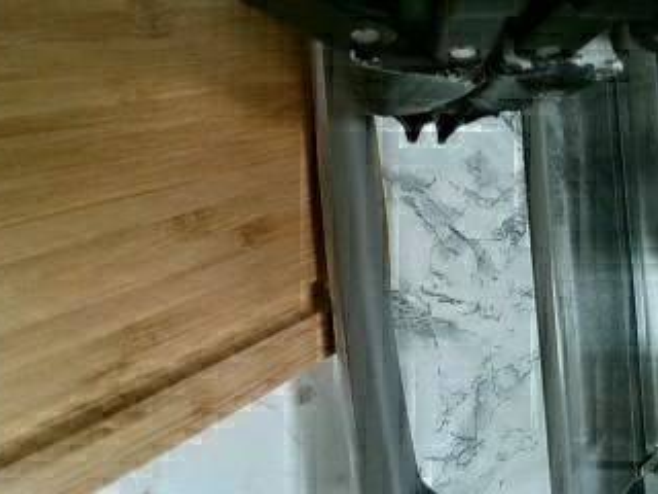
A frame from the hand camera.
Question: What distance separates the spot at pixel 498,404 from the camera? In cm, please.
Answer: It's about 29 cm away.

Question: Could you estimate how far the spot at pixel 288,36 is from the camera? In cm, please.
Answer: Approximately 19 cm.

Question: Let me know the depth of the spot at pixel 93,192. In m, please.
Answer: Approximately 0.15 m.

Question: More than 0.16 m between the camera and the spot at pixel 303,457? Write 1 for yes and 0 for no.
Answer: 1

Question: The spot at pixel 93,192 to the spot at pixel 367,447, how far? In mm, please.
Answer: Roughly 103 mm in a straight line.

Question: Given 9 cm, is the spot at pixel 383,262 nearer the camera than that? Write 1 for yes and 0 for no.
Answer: 0

